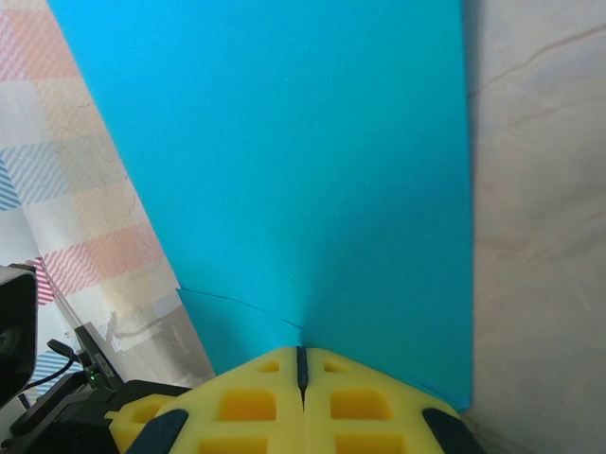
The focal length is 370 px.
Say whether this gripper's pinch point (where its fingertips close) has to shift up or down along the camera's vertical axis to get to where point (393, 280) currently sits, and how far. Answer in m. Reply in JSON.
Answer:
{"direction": "up", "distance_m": 0.026}

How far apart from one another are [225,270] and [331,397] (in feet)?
0.163

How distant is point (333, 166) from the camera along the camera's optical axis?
6.5 centimetres

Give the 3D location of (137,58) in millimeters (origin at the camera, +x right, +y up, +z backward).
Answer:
(-39, 42, -90)

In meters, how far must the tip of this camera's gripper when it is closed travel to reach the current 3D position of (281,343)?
0.011

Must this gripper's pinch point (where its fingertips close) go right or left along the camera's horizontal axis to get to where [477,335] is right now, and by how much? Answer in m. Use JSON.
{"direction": "right", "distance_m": 0.026}

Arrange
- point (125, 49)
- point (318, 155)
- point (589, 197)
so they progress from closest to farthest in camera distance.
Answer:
point (589, 197) < point (318, 155) < point (125, 49)

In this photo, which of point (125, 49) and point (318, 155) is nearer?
point (318, 155)

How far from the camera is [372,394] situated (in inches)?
2.73

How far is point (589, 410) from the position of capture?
0.159 ft

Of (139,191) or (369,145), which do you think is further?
(139,191)

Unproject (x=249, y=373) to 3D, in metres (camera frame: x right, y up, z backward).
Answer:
(-0.010, -0.030, -0.076)

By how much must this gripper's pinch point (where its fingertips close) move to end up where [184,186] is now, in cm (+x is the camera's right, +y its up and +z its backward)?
(-3.3, 4.6, -0.8)

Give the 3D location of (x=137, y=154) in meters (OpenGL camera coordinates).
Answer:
(-0.048, 0.022, -0.109)

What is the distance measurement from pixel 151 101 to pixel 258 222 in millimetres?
43

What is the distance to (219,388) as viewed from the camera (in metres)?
0.070

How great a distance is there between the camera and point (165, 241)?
0.123 meters

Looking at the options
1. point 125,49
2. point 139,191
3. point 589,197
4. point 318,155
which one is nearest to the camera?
point 589,197

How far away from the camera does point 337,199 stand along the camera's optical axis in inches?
2.64

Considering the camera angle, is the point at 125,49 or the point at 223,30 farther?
the point at 125,49

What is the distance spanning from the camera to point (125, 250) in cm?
18.9

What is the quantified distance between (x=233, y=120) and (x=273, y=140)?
1.1 cm

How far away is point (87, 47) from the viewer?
101 mm

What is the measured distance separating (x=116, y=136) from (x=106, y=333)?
277 millimetres

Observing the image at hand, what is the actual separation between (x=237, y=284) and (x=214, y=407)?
4.3cm

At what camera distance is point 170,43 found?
0.080 m

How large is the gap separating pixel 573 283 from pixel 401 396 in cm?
3.5
